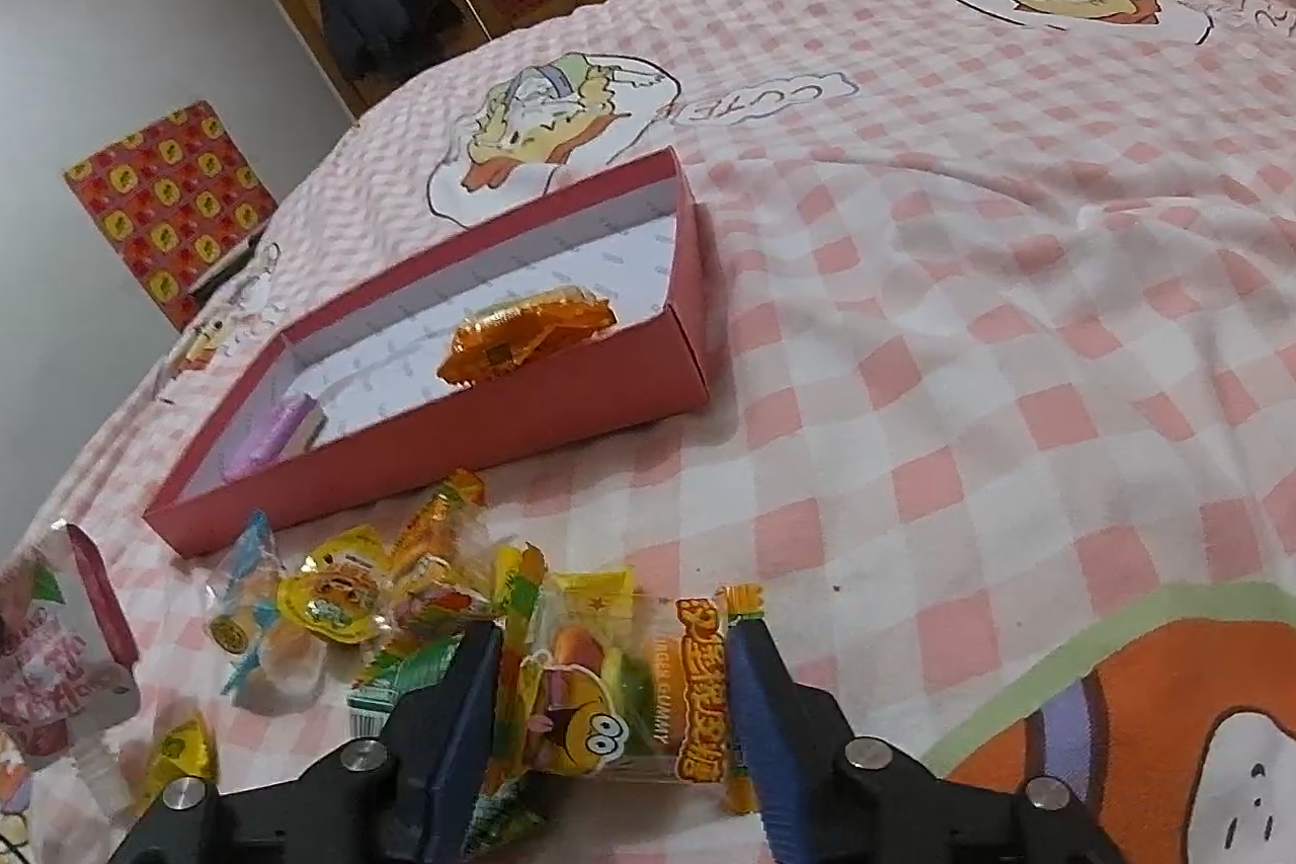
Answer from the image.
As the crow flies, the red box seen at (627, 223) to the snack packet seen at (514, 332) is 165mm.
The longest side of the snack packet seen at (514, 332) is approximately 47mm.
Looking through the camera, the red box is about 299mm away.
